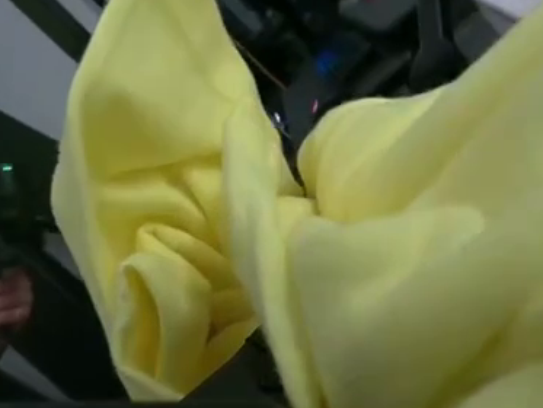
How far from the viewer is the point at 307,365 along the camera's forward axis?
2.65 inches

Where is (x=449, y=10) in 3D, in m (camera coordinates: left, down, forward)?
(-0.270, -0.292, 0.702)

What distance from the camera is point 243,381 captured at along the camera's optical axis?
0.203 ft

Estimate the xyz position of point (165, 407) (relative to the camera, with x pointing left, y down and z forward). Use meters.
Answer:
(0.008, 0.015, 0.036)

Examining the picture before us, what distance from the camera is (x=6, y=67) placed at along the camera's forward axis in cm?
325.5

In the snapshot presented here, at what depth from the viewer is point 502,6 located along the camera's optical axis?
590 mm

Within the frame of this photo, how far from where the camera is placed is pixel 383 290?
66 mm

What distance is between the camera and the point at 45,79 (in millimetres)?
3421

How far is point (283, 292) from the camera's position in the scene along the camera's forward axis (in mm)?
75

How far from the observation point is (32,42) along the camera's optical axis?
3.383 m

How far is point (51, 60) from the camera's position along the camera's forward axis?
3443 millimetres
